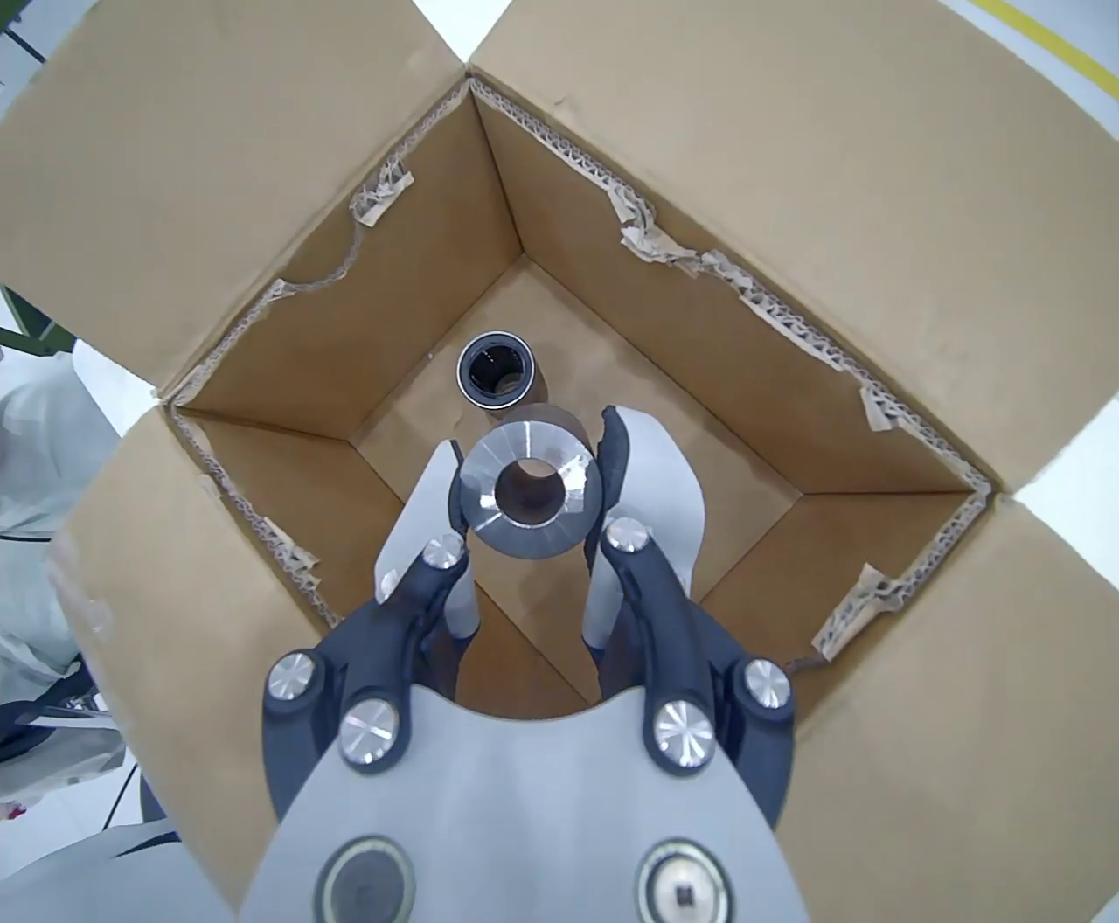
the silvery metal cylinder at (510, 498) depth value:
10.5 centimetres
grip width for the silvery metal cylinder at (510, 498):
3.5 centimetres
